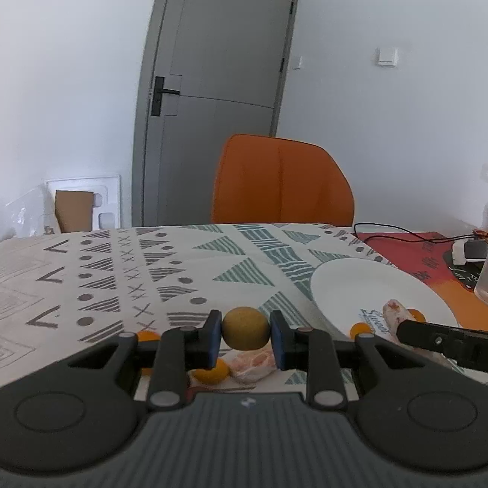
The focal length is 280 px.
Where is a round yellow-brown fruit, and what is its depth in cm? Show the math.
Position in the image: (244, 327)
Edge pixels: (246, 306), (246, 350)
Size in the image = 350 - 306 = 44 px
Real size ≈ 2.2 cm
Distance = focal length * real size / size in the image = 280 * 2.2 / 44 = 14.0 cm
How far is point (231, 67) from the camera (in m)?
1.403
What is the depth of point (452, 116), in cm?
67.4
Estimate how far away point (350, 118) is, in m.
1.129
